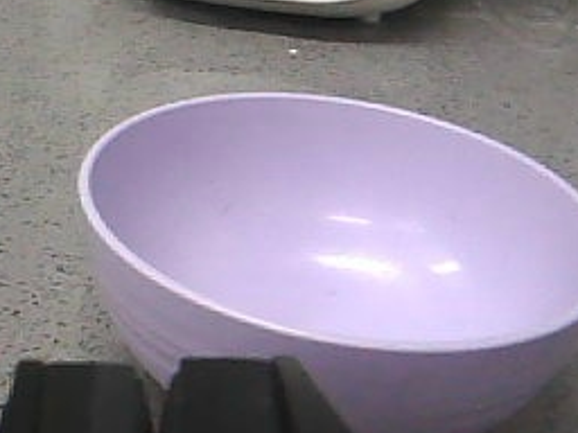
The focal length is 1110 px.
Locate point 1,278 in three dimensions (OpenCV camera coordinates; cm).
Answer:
(-8.8, 1.9, 33.9)

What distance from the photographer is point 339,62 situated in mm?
551

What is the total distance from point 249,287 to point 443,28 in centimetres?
32.9

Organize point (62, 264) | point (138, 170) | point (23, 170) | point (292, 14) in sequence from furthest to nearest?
point (292, 14) > point (23, 170) > point (62, 264) > point (138, 170)

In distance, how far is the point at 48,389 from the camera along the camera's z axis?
0.339 feet

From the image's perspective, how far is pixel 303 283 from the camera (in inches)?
13.09

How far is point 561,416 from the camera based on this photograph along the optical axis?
32.0cm

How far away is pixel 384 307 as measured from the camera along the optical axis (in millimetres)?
328

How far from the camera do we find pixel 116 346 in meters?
0.316

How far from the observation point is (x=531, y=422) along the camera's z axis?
31.6cm

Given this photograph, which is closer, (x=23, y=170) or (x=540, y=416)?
(x=540, y=416)

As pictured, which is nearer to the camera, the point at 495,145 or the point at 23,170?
the point at 495,145

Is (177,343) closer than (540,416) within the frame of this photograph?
Yes

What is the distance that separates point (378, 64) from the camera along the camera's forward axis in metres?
0.554

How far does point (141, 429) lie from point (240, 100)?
0.246 meters

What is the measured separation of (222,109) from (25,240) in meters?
0.081

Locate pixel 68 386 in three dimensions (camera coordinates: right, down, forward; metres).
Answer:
(-0.020, 0.016, 0.104)

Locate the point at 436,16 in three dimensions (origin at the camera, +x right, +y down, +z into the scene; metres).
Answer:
(0.082, -0.112, 0.637)

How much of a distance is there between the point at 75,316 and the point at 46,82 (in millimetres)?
186

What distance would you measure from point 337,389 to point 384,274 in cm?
9.3

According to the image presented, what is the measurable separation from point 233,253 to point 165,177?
0.031 metres

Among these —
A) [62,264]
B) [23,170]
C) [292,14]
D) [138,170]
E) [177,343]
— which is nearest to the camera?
[177,343]

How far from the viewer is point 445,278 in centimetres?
32.6
